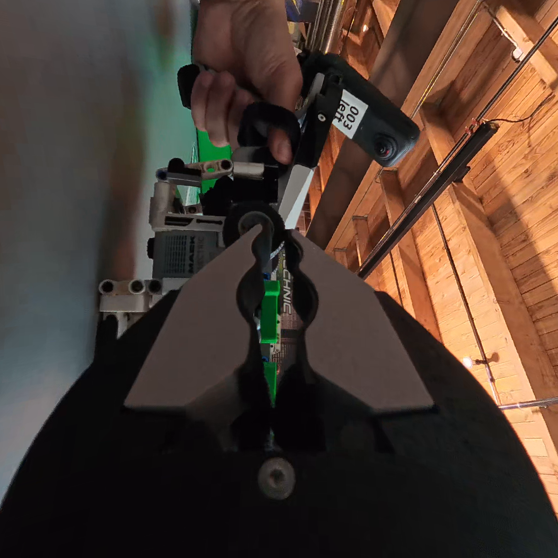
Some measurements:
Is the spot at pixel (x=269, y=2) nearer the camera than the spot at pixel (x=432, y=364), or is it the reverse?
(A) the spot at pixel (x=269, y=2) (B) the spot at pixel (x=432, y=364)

(B)

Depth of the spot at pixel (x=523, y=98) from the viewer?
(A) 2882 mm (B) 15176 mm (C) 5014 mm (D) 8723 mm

(A)

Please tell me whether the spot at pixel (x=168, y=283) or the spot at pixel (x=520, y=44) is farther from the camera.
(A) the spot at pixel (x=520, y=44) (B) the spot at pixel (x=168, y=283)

(A)

